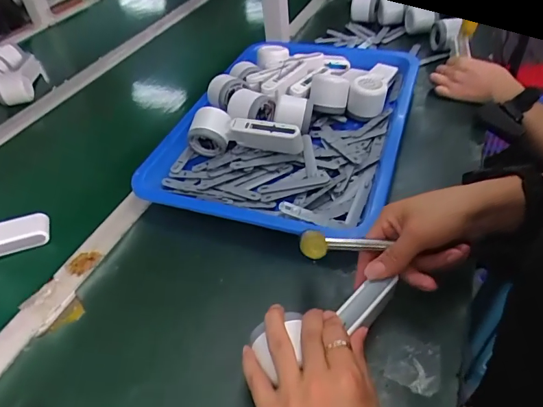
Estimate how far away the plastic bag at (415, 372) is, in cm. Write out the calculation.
Opposite edges: (384, 369), (441, 369)
True size ≈ 5.2 cm
Size in the image = 441 − 384 = 57 px
Focal length ≈ 420 px
Depth = focal length × true size ÷ size in the image = 420 × 5.2 ÷ 57 = 38.3 cm
